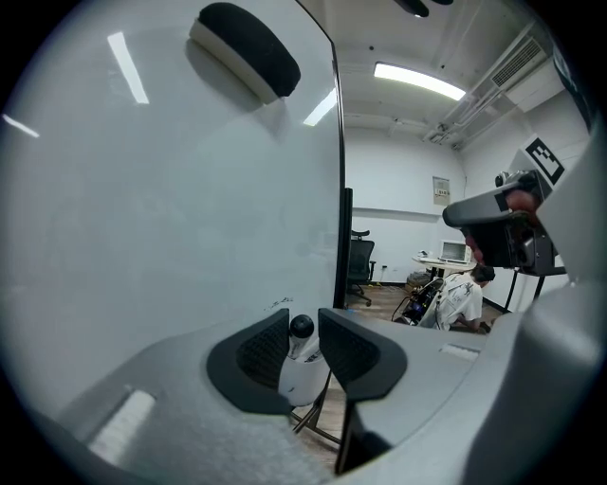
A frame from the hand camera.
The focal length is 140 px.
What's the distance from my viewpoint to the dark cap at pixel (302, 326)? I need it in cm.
9.5 cm
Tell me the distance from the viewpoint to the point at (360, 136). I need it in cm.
239.1 cm
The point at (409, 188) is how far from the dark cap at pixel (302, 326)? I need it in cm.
323.4 cm
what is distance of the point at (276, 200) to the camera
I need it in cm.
14.6 cm
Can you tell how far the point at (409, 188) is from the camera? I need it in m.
2.324 m
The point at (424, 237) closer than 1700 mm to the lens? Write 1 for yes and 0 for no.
0
